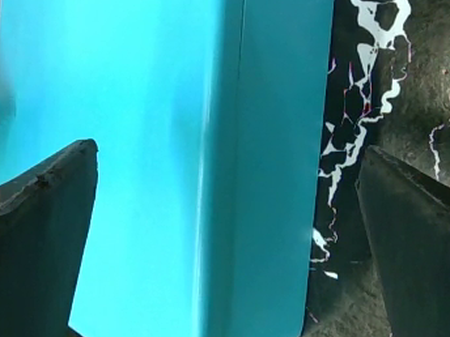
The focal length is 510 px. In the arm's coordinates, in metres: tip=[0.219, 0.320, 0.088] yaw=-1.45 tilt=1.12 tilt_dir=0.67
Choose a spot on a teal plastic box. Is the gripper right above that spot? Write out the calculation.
Teal plastic box: pixel (164, 32)
Going straight down, the gripper lands at: (364, 141)
Gap right in the image ≈ -0.036 m
Gap up in the image ≈ 0.042 m
Image right, in the arm's axes = (cos(yaw), sin(yaw)) = (cos(-1.45), sin(-1.45)) = (0.121, -0.993)
Image up, in the arm's axes = (-sin(yaw), cos(yaw)) = (0.993, 0.121)
Move = gap right × image right + gap up × image up = -0.036 × (0.121, -0.993) + 0.042 × (0.993, 0.121) = (0.037, 0.041) m
Target = tip + move = (0.219, 0.320) + (0.037, 0.041) = (0.256, 0.361) m
Distance to move = √(0.037² + 0.041²) = 0.055 m
Lined up (within 0.02 m)? 0.055 ≥ 0.02, so no
